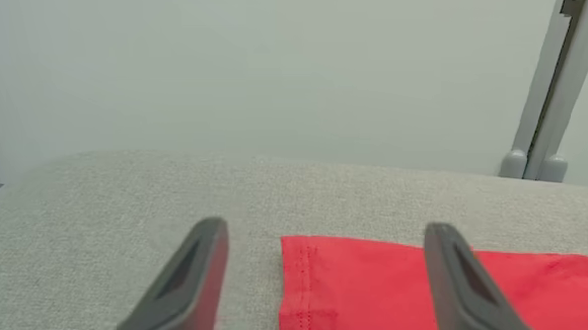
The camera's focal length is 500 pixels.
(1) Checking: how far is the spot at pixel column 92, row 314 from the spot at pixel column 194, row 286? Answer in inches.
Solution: It's about 9.9 inches.
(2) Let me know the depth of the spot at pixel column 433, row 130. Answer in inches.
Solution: About 33.8 inches.
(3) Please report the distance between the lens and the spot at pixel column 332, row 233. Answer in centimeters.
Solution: Roughly 37.8 centimeters from the viewpoint.
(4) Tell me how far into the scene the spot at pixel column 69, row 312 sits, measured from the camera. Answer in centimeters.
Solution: Estimated at 30.3 centimeters.
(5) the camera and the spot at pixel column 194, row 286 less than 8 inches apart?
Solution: Yes.
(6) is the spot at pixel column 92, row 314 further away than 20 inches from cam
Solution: No.
